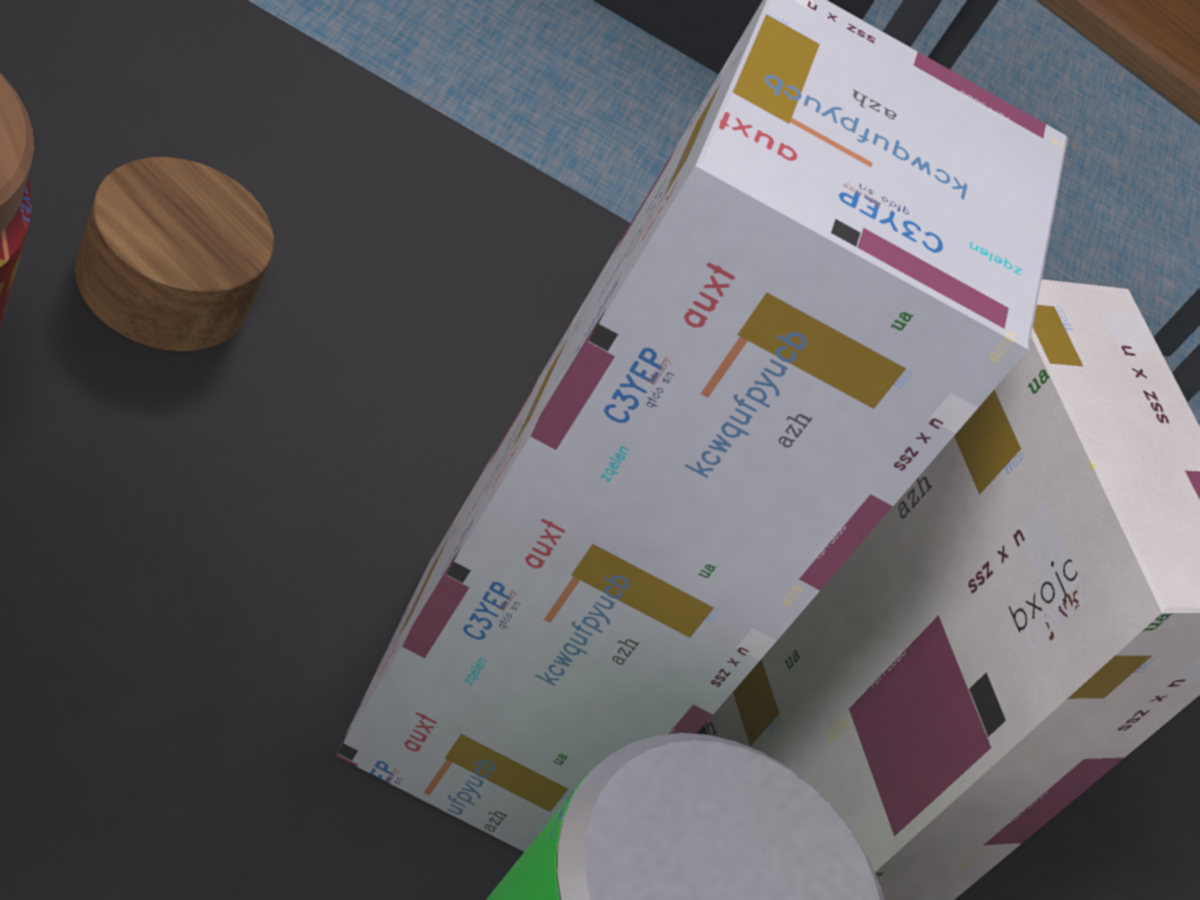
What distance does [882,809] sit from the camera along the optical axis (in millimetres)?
471

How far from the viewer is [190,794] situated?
18.56 inches

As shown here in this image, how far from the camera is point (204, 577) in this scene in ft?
1.679

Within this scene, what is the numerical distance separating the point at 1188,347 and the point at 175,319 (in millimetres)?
1768

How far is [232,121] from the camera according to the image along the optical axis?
0.624 m

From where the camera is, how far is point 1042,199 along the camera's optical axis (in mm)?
380

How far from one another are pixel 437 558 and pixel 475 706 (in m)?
0.058

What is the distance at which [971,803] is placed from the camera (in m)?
0.451

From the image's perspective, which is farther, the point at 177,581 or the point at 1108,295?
the point at 177,581

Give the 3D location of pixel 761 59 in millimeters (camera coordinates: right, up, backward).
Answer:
(31, 75, -371)

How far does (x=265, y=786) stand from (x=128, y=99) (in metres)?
0.243

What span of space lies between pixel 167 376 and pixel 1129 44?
3.837 ft

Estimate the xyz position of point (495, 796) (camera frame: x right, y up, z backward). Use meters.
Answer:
(-0.026, -0.087, -0.486)

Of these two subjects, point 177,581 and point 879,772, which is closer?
point 879,772

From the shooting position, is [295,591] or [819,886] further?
[295,591]

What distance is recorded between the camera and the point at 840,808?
48.7 cm

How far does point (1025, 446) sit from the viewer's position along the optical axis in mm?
430
